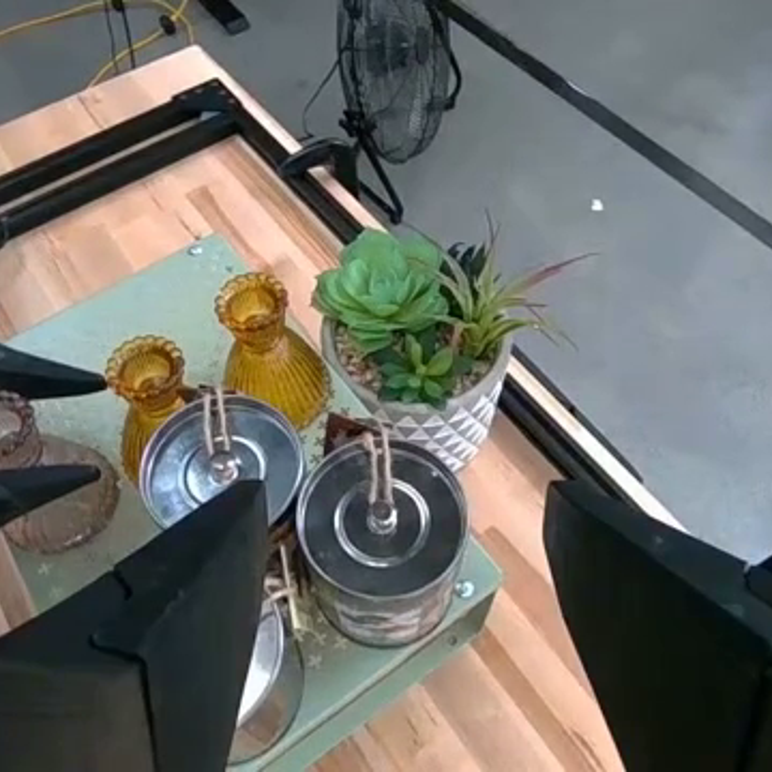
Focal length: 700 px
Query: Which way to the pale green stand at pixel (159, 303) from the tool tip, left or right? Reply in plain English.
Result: Pretty sure it's left.
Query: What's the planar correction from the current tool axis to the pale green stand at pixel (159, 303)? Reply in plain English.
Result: Shift 0.144 m to the left and 0.060 m down.
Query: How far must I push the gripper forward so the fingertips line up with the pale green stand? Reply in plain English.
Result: About 0.382 m along the axis.
